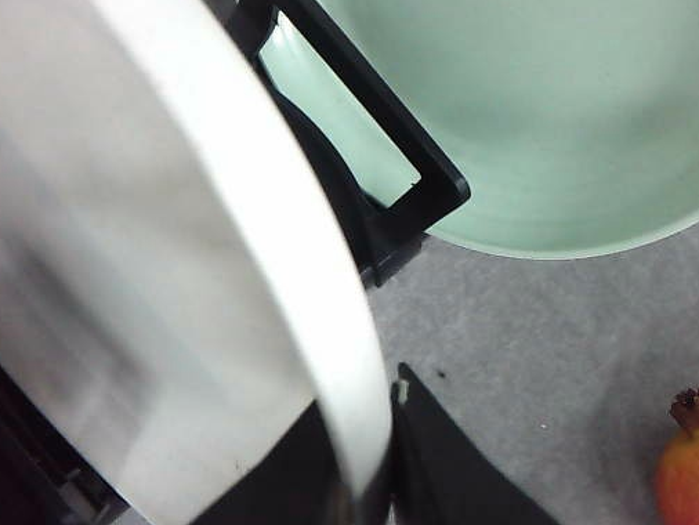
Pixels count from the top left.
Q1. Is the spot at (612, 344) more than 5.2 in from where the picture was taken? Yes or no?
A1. Yes

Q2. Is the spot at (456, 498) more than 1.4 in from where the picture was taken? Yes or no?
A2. Yes

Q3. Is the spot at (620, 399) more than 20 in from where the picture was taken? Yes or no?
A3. No

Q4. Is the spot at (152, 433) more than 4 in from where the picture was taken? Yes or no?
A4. Yes

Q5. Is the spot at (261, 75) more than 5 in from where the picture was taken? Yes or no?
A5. Yes

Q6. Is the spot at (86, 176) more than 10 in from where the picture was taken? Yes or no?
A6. No

